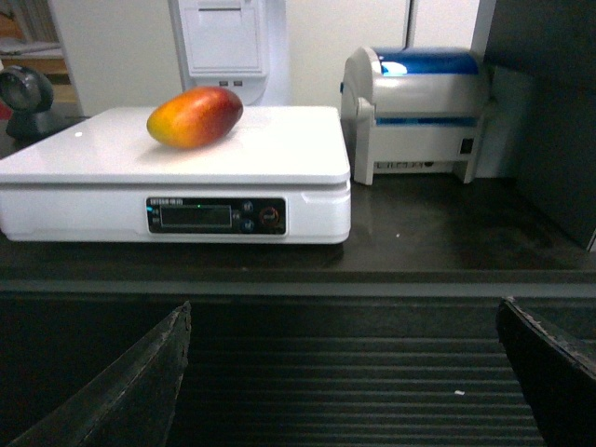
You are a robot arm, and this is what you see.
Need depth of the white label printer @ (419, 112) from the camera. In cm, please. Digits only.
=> 48.8
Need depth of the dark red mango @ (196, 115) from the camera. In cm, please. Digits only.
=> 38.0
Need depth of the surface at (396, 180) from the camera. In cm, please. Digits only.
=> 55.7
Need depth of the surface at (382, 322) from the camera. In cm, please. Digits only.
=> 39.5
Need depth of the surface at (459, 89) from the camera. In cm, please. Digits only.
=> 47.7
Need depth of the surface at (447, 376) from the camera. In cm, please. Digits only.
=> 43.2
